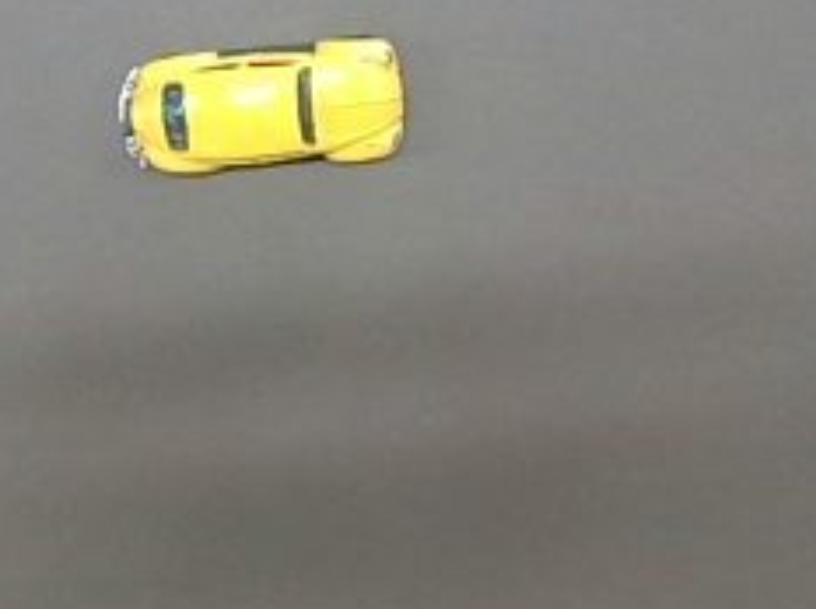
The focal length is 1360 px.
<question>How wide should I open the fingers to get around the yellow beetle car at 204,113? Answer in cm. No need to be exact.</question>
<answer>4 cm</answer>
